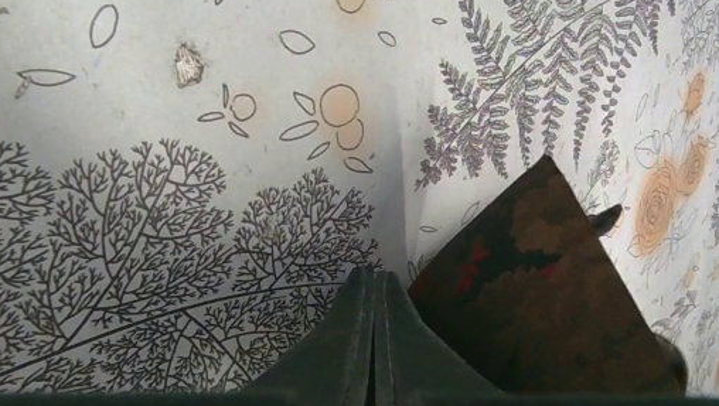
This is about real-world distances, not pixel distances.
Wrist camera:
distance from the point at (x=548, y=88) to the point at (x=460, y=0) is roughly 5 cm
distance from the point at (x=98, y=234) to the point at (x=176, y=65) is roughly 3 cm
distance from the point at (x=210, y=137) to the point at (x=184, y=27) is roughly 2 cm
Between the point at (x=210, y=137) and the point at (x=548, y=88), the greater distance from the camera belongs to the point at (x=548, y=88).
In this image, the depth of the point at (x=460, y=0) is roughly 16 cm.
